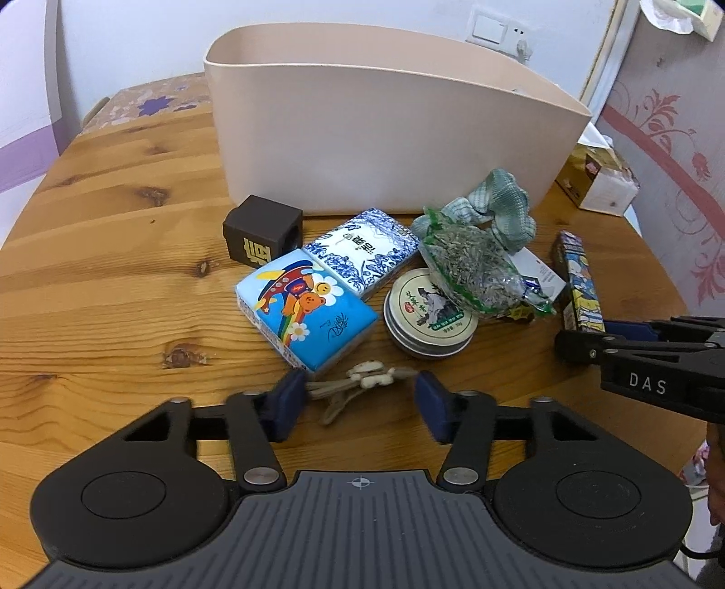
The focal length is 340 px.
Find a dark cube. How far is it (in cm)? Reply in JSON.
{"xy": [263, 231], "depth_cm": 18.7}
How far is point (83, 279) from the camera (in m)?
0.183
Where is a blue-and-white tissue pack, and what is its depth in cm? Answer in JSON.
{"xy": [362, 253], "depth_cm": 19.8}
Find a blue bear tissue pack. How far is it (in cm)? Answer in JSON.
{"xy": [303, 312], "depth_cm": 16.8}
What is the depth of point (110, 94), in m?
0.420
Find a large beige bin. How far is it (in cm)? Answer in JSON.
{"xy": [385, 135], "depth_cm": 18.2}
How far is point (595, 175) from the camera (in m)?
0.282
